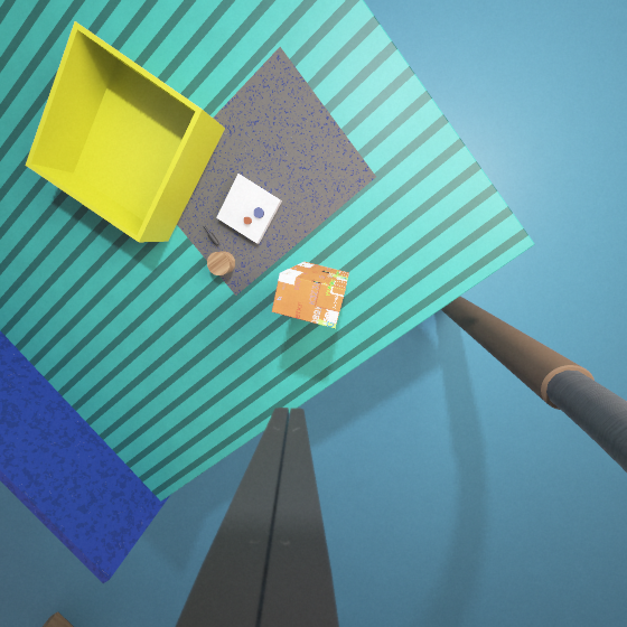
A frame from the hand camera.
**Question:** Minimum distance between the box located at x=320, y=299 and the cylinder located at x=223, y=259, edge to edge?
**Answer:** 13.2 centimetres

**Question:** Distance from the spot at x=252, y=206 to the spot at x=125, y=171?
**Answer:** 26.1 centimetres

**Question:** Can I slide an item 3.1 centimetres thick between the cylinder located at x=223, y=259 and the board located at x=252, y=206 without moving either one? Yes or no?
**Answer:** yes

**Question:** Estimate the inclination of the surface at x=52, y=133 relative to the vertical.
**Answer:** 0 degrees

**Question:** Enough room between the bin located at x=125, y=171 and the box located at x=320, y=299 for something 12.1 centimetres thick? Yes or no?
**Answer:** yes

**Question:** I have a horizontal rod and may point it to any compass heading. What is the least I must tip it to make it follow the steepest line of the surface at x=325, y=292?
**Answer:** 1 degree

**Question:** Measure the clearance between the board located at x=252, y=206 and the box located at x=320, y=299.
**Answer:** 9.2 centimetres

